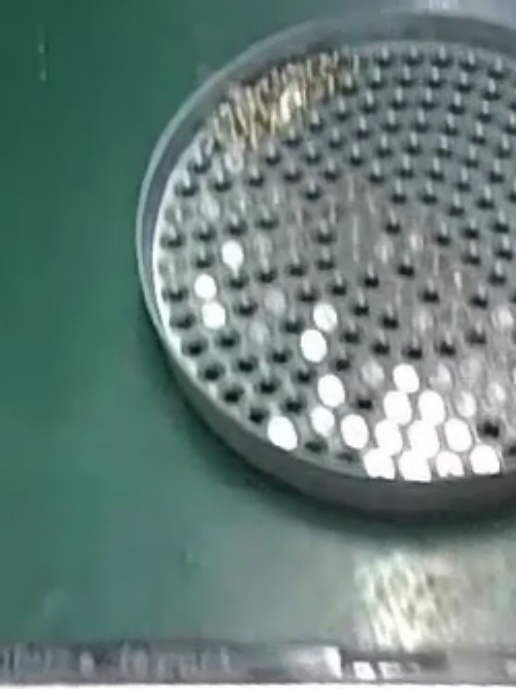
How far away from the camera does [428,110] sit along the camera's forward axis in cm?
27.4

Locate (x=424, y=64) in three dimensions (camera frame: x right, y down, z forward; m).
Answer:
(0.039, -0.065, 0.280)

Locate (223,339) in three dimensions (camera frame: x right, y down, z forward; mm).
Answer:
(-7, -1, 250)

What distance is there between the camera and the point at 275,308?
25.3cm

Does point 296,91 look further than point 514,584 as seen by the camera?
Yes

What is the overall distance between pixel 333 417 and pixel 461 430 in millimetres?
25

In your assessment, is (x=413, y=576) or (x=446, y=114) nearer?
(x=413, y=576)

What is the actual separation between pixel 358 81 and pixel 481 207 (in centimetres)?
4.4

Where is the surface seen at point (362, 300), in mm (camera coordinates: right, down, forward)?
(22, -9, 253)

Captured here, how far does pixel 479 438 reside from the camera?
0.773 ft

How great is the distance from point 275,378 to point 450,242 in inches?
1.92

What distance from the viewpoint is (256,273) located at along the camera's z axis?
0.257 metres

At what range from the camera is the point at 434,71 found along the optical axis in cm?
27.9

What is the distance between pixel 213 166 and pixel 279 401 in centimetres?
6.0

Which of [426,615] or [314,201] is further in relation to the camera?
[314,201]

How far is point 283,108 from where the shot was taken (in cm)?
27.5

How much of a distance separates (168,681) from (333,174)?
117 millimetres

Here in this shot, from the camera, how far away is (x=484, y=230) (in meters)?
0.258

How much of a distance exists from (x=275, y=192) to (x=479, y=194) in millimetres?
45

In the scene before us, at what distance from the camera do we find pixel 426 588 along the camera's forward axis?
23.4 cm

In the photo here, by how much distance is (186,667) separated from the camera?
0.206 meters
